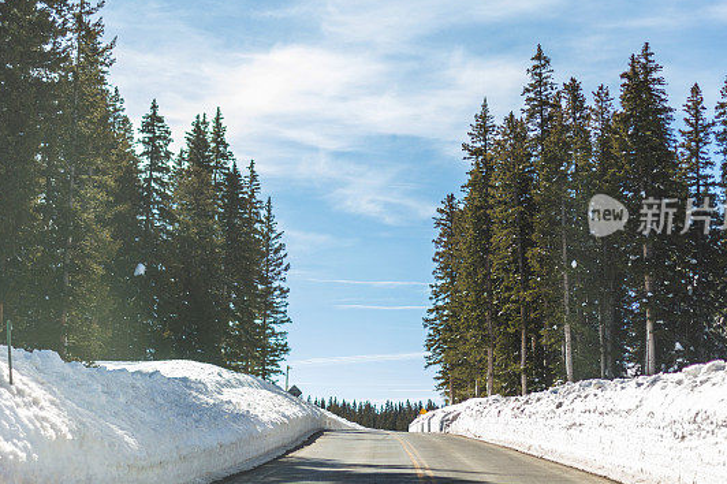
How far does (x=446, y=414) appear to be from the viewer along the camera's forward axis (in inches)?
2187

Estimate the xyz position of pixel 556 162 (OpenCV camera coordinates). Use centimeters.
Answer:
(1133, -470, 4862)

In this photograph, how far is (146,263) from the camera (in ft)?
188

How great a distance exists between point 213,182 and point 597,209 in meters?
32.4

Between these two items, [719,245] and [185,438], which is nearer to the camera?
[185,438]

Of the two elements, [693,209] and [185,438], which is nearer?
[185,438]

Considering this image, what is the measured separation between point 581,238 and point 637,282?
14.1ft

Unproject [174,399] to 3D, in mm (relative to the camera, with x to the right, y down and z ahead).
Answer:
(-5035, 4192, 22021)

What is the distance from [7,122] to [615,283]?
35.3 m

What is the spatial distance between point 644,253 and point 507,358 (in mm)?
13549

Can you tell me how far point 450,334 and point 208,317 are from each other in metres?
26.7

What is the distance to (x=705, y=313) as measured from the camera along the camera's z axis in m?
59.2

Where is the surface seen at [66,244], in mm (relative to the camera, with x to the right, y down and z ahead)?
(-13447, 91, 37127)

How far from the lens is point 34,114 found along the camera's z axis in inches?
1250

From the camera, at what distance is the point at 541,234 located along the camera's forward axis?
164ft

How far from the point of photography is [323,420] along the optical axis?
179 ft

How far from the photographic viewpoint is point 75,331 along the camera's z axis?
126 ft

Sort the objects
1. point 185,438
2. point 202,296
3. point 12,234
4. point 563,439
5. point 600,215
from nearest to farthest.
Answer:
point 185,438, point 563,439, point 12,234, point 600,215, point 202,296

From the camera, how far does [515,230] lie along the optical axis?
53307 millimetres

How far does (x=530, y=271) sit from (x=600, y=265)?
557cm

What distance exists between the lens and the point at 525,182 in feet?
176

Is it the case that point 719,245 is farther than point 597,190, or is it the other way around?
point 719,245

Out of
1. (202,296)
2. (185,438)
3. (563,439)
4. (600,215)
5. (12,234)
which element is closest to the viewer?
(185,438)
